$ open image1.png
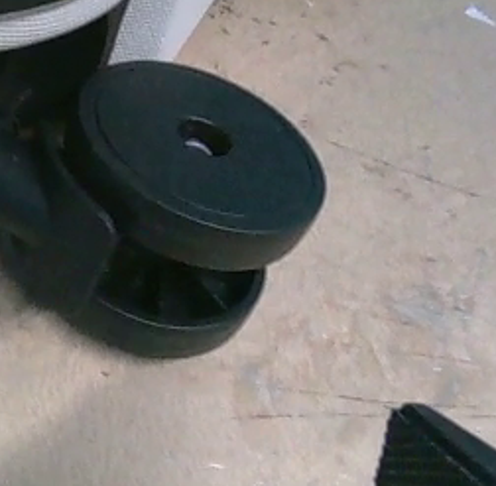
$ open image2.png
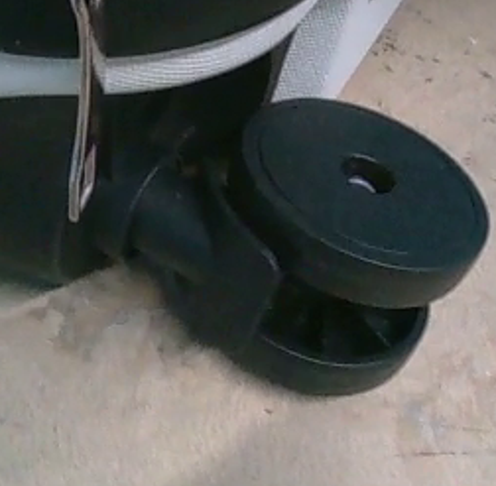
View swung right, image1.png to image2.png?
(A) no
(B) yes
A

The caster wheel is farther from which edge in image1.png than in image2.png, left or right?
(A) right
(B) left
A

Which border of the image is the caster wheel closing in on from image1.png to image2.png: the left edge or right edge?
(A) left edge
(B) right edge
B

